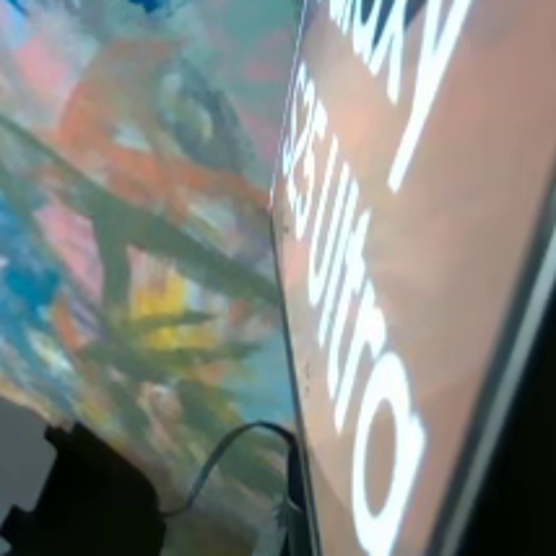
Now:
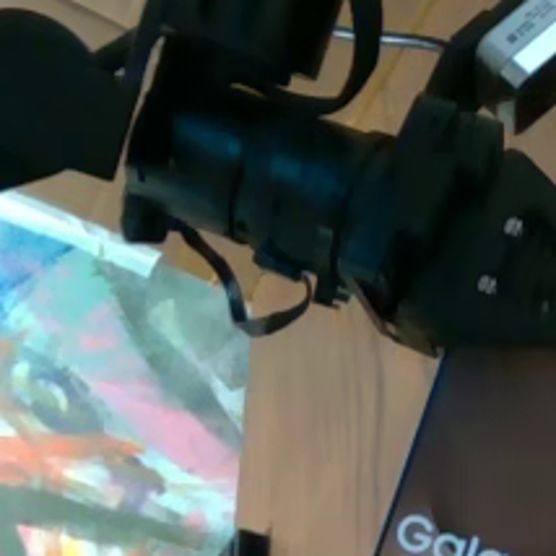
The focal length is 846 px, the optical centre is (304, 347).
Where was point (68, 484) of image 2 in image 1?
[190, 219]
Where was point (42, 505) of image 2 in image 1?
[158, 233]
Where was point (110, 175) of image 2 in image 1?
out of view
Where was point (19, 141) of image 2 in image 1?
moved
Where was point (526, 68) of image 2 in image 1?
out of view
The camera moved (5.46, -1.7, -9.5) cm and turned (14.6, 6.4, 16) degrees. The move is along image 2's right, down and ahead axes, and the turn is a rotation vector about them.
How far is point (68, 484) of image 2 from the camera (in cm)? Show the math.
In image 1: (190, 219)
Lens distortion: small
Corrected for the turn = (190, 219) rotated by (-14.6, -6.4, -16) degrees = (91, 484)
Disparity in x = 91 - 68 = 23 px
Pixels from centre = 91 - 304 = -213 px
Depth = (focal length · move right - pixels from centre · move ahead) / disparity = (846 · 5.46 - (-213) · (-9.5)) / 23 = (4619.16 - 2023.5) / 23 = 2595.66 / 23 = 112.9 cm
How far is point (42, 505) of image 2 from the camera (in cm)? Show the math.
In image 1: (158, 233)
Lens distortion: small
Corrected for the turn = (158, 233) rotated by (-14.6, -6.4, -16) degrees = (62, 507)
Disparity in x = 62 - 42 = 20 px
Pixels from centre = 62 - 304 = -242 px
Depth = (focal length · move right - pixels from centre · move ahead) / disparity = (846 · 5.46 - (-242) · (-9.5)) / 20 = (4619.16 - 2299) / 20 = 2320.16 / 20 = 116.0 cm
